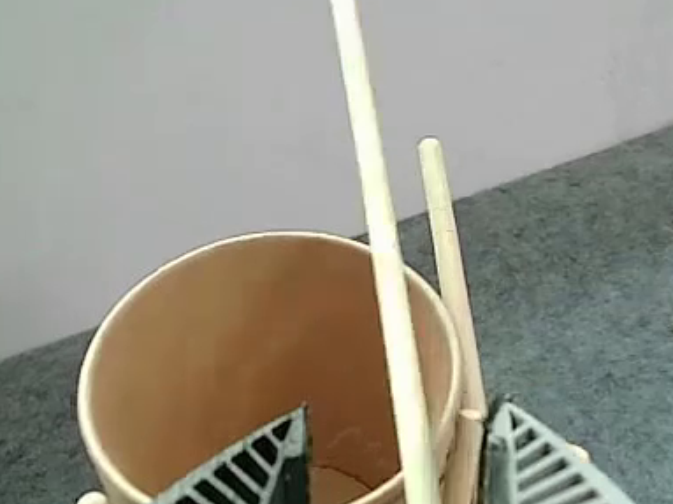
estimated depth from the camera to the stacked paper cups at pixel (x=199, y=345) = 20 centimetres
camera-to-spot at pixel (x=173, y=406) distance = 20 centimetres
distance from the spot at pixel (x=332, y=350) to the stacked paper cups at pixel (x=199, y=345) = 4 centimetres
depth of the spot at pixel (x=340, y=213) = 47 centimetres
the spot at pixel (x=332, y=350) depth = 21 centimetres
